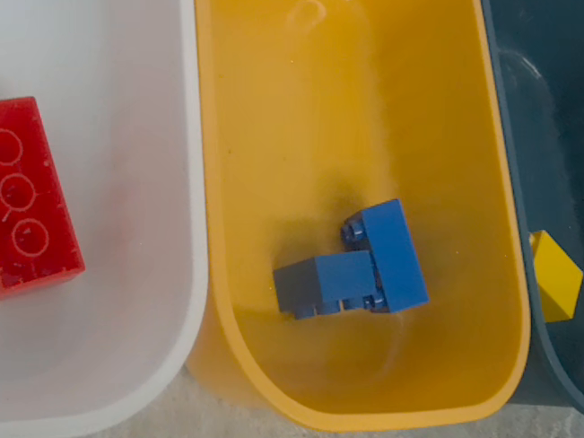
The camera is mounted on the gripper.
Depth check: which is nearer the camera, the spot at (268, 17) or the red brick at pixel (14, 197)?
red brick at pixel (14, 197)
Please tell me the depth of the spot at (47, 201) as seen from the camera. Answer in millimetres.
209
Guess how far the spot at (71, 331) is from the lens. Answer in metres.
0.219
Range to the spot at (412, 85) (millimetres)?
349
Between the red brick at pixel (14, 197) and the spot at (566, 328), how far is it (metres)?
0.352
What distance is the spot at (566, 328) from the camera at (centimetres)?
41.7
